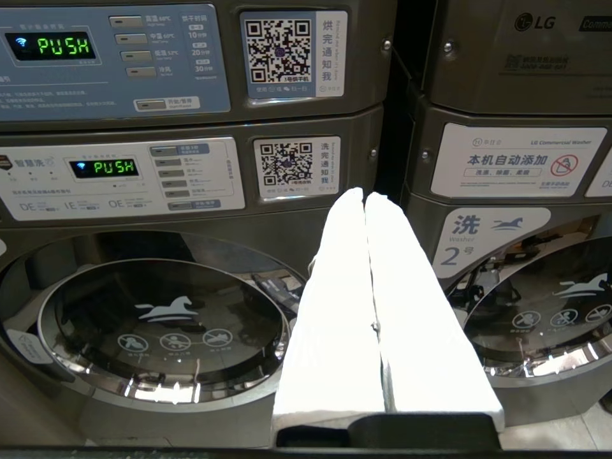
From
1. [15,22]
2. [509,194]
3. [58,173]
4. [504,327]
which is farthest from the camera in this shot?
[504,327]

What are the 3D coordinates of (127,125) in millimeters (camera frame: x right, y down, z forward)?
(-186, -109, 449)

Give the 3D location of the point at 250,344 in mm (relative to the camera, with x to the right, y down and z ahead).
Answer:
(-104, 217, 795)

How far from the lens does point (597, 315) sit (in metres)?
0.796

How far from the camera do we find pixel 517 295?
2.393ft

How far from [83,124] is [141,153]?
0.062 m

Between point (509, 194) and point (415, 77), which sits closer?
point (415, 77)

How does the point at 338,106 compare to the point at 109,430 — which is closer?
the point at 338,106

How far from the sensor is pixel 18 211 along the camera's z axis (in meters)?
0.526

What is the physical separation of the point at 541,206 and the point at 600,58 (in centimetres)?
20.8

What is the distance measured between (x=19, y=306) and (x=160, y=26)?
1.786 feet

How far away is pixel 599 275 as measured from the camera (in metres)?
0.712

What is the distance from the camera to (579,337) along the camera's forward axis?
866 mm

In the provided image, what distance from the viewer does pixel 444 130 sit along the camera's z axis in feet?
1.620

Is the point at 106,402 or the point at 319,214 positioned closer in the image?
the point at 319,214

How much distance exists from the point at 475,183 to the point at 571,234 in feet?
0.701

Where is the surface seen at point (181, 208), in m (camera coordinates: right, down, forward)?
(-0.154, -0.026, 0.530)

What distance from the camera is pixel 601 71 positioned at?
42.6 cm

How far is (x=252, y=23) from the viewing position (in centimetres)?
39.0

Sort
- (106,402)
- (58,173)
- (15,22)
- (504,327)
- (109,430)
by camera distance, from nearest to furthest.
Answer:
(15,22), (58,173), (504,327), (106,402), (109,430)

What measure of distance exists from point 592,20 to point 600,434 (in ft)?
4.047

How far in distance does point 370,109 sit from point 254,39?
0.153 metres

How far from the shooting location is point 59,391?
0.894m
